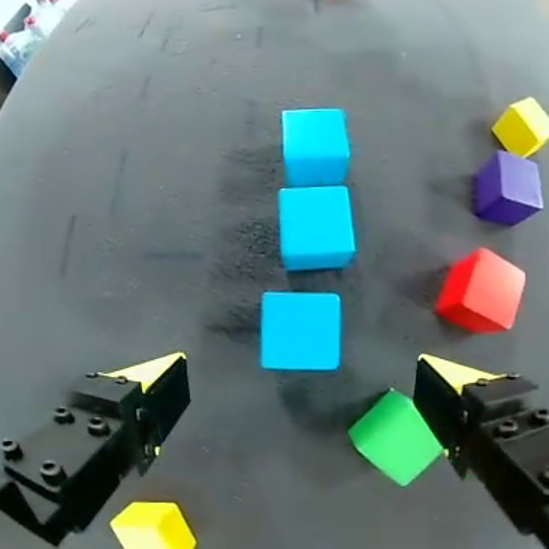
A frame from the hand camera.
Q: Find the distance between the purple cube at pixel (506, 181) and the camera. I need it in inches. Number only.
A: 5.4
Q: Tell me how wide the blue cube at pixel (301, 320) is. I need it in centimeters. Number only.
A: 3.1
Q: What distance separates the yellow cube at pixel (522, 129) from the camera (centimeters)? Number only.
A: 15.6
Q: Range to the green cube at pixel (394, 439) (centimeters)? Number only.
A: 10.5
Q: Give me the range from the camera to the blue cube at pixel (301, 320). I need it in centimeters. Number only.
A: 11.9
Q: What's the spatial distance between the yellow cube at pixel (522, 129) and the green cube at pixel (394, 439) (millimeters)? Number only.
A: 193
